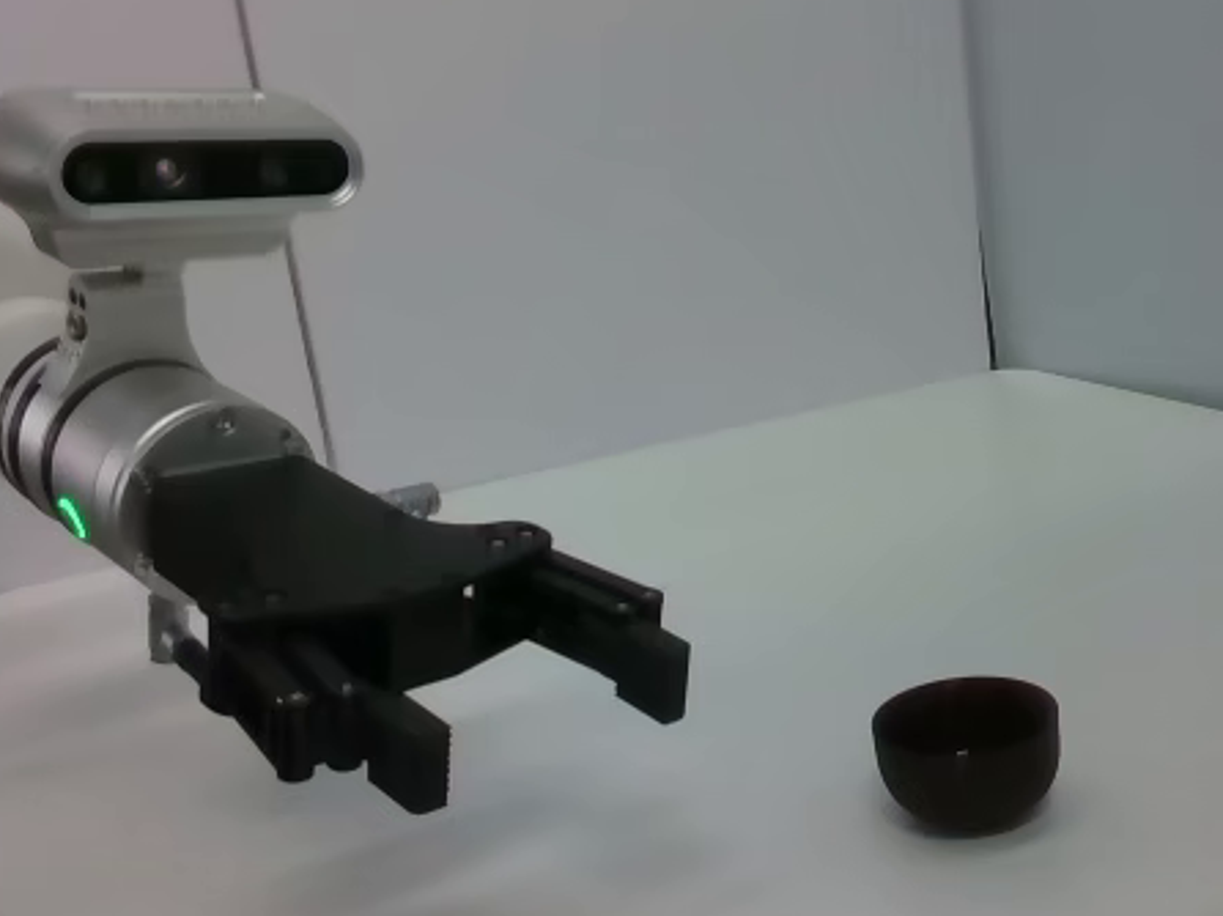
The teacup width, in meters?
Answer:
The teacup: about 0.049 m.
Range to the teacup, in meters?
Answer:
Its depth is about 0.472 m.
